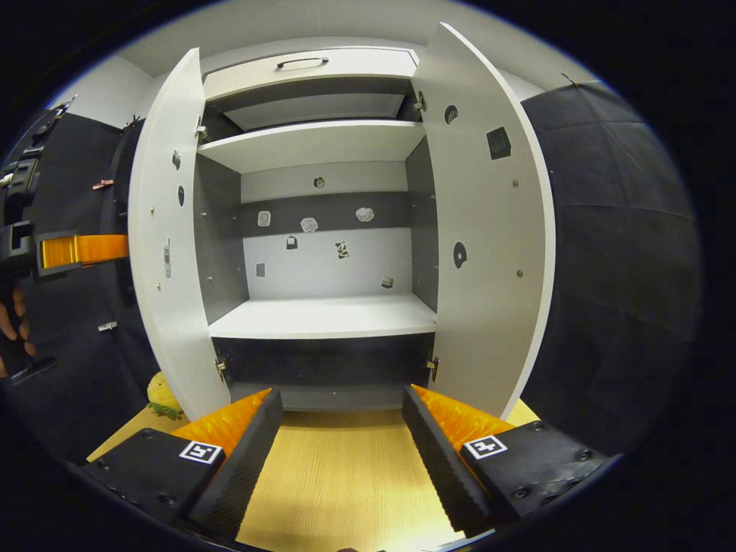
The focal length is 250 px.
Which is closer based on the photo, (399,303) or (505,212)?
(505,212)

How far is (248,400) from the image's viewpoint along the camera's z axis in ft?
0.39

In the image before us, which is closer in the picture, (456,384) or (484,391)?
(484,391)

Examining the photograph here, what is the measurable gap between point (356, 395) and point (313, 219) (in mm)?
495

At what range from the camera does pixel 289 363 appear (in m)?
0.58

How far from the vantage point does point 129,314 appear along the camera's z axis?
0.55 meters

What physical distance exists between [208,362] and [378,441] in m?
0.40

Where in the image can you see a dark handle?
[302, 61]

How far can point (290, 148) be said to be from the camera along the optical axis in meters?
0.46

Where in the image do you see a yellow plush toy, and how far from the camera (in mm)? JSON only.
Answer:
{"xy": [159, 395], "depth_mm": 370}

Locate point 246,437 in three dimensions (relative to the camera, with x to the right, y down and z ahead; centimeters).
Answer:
(-5.4, 8.6, 8.1)

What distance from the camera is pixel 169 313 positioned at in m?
0.27

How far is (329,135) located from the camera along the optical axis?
1.378 feet

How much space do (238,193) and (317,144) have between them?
0.918 feet

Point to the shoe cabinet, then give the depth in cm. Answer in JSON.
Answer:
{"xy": [321, 314], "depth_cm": 50.3}

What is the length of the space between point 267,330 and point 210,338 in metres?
0.13

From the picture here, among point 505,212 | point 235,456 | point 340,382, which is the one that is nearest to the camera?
point 235,456

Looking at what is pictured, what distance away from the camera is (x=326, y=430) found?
455 mm

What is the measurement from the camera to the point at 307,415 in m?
0.50

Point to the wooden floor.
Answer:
(336, 475)

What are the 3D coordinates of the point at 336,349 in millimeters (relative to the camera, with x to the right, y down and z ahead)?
(-85, 231, 650)
